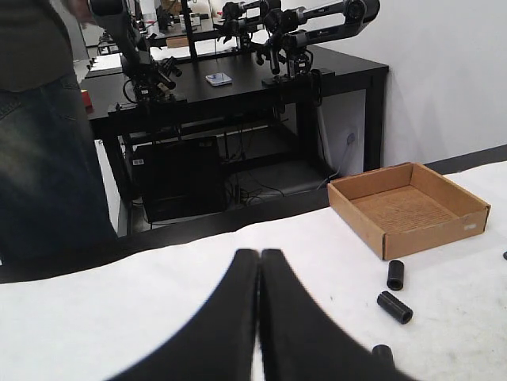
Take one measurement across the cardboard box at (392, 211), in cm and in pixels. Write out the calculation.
Actual size ≈ 17.0 cm
Edges: (346, 223), (472, 193)
Size in pixels = √((472 − 346)² + (223 − 193)²) = 130 px
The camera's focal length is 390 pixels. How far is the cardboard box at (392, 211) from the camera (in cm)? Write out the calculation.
Distance = focal length × actual size / size in pixels = 390 × 17.0 / 130 = 51.0 cm
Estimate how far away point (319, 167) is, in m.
2.278
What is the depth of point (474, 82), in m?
1.090
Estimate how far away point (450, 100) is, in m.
1.196
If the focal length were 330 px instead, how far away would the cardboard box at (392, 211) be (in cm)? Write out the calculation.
Distance = focal length × actual size / size in pixels = 330 × 17.0 / 130 = 43.2 cm
